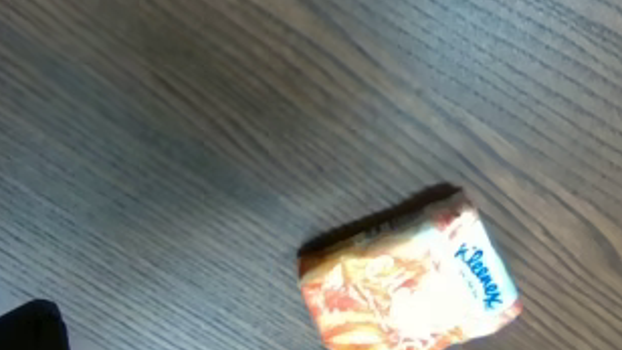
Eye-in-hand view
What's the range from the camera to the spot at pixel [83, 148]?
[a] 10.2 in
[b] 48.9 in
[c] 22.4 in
[a]
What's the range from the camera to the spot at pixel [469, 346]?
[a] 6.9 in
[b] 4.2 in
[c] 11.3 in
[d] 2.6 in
[c]
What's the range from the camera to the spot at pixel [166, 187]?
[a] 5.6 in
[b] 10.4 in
[b]
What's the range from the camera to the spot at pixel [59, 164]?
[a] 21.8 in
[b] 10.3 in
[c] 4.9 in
[b]
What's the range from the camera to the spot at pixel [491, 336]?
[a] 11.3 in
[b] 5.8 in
[a]
